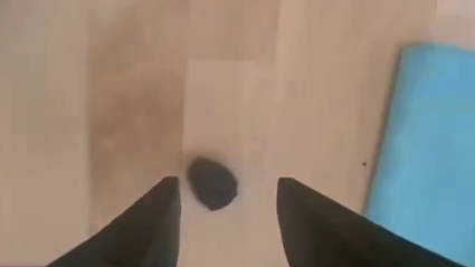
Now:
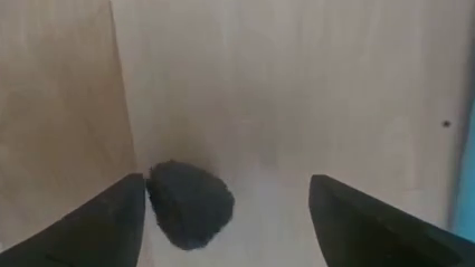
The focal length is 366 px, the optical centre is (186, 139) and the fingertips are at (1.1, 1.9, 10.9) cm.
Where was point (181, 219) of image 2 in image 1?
[210, 192]
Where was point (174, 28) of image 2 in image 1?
[219, 87]
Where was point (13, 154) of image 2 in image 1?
[113, 145]
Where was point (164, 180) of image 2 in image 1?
[198, 168]
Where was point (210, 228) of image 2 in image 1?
[223, 200]
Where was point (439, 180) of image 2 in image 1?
[358, 195]
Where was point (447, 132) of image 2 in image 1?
[364, 168]
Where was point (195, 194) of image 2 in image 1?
[219, 178]
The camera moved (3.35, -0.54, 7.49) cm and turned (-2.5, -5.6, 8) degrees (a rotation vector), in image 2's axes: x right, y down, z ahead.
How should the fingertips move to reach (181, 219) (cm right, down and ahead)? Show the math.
Same point in image 1: (210, 192)
Lens distortion: small
Without the rotation = (210, 192) rotated by (2.5, 5.6, -8) degrees = (252, 170)
Disparity in x = 252 − 181 = 71 px
Pixels from centre = 252 − 186 = 66 px
Depth = (focal length × move right − pixels from centre × move ahead) ÷ disparity = (366 × 3.35 − 66 × 7.49) ÷ 71 = (1226.1 − 494.34) ÷ 71 = 731.76 ÷ 71 = 10.3 cm
Right of the camera = (x − centre x) × depth ÷ focal length = (181 − 186) × 10.3 ÷ 366 = -0.1 cm
Down from the camera = (y − centre y) × depth ÷ focal length = (219 − 139) × 10.3 ÷ 366 = 2.3 cm
Offset = (right, down, depth) − fingertips = (-0.1, 2.3, 10.3) − (1.1, 1.9, 10.9) = (-1.2, 0.4, -0.6) cm
If I closed now, would that point be between the fingertips? yes
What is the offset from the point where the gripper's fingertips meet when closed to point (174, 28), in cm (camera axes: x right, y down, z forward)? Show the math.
Same point in image 1: (219, 87)
Lens distortion: small
Without the rotation = (219, 87) rotated by (2.5, 5.6, -8) degrees = (247, 63)
Disparity in x = 247 − 174 = 73 px
Pixels from centre = 247 − 186 = 61 px
Depth = (focal length × move right − pixels from centre × move ahead) ÷ disparity = (366 × 3.35 − 61 × 7.49) ÷ 73 = (1226.1 − 456.89) ÷ 73 = 769.21 ÷ 73 = 10.5 cm
Right of the camera = (x − centre x) × depth ÷ focal length = (174 − 186) × 10.5 ÷ 366 = -0.3 cm
Down from the camera = (y − centre y) × depth ÷ focal length = (28 − 139) × 10.5 ÷ 366 = -3.2 cm
Offset = (right, down, depth) − fingertips = (-0.3, -3.2, 10.5) − (1.1, 1.9, 10.9) = (-1.4, -5.1, -0.4) cm
If I closed now, would that point be between the fingertips? no
